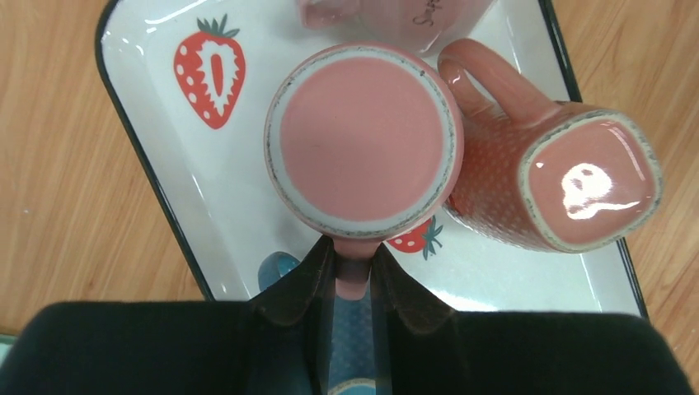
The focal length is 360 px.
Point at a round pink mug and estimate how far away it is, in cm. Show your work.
Position in the image: (365, 136)
Edge pixels: (298, 216), (429, 65)
Span in the image = √((429 − 298)² + (216 − 65)²) = 200 px
Real span ≈ 5.9 cm
Depth = focal length × real span ÷ span in the image = 360 × 5.9 ÷ 200 = 10.6 cm
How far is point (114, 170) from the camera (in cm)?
24.0
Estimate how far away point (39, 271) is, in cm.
25.0
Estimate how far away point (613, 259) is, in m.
0.228
